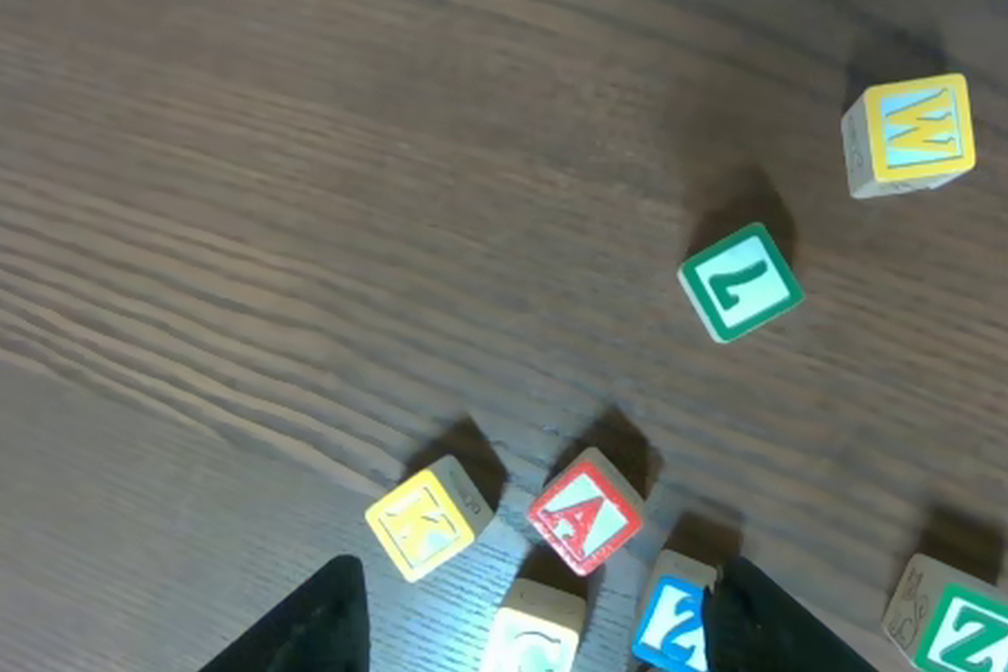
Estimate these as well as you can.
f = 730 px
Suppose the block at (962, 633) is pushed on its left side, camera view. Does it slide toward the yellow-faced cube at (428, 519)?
No
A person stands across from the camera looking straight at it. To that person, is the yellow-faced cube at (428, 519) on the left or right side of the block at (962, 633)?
Right
